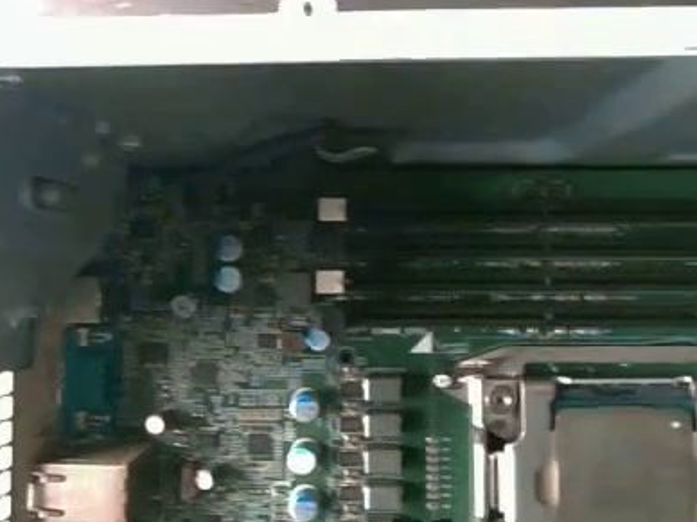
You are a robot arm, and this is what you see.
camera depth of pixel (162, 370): 218 mm
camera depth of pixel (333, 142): 192 mm
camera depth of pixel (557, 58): 69 mm
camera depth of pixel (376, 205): 217 mm
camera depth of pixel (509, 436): 213 mm
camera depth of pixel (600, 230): 215 mm
